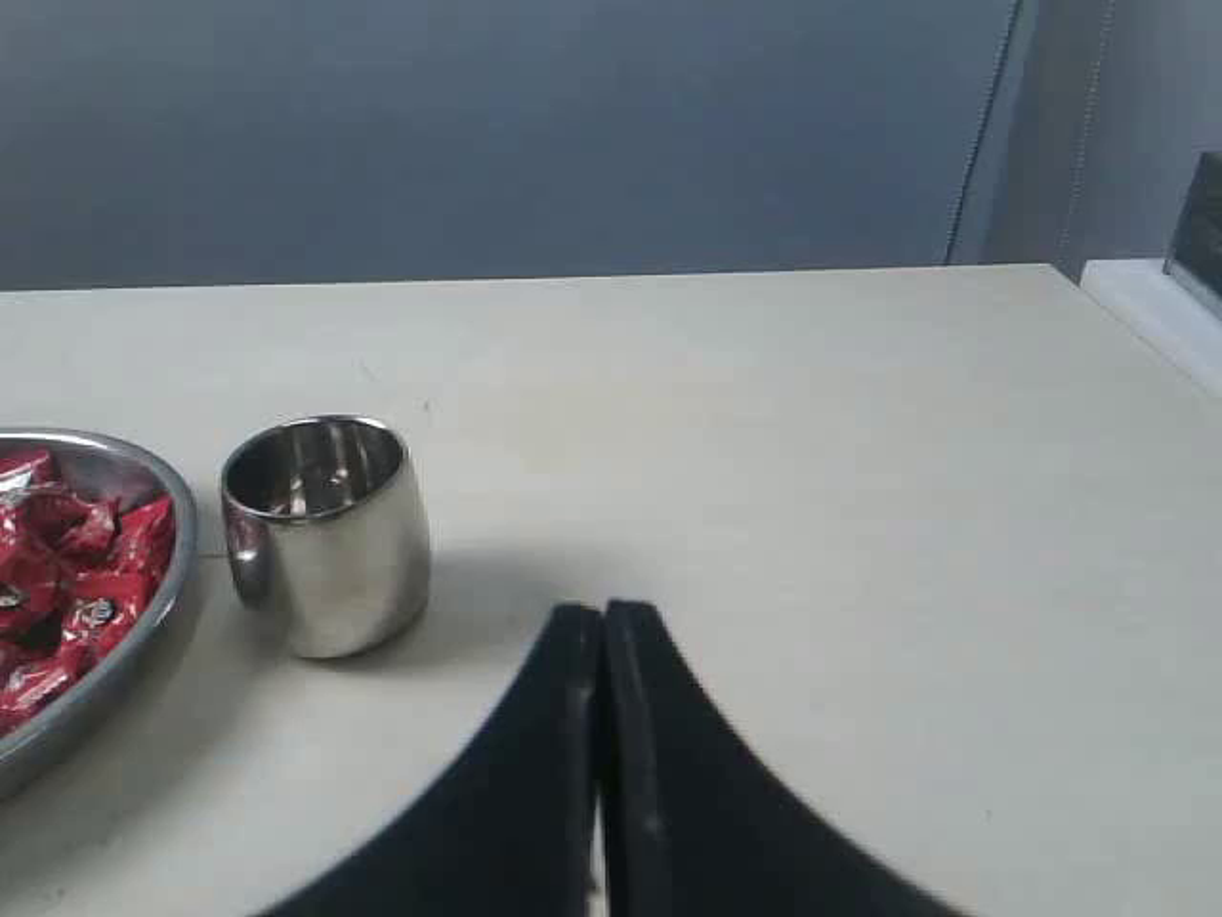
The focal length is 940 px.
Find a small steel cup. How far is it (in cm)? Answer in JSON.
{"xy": [319, 491], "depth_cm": 38.3}
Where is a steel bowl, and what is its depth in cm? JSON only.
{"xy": [100, 467], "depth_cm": 43.2}
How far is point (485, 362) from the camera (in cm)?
56.9
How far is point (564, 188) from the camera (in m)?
0.90
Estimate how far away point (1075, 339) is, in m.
0.58
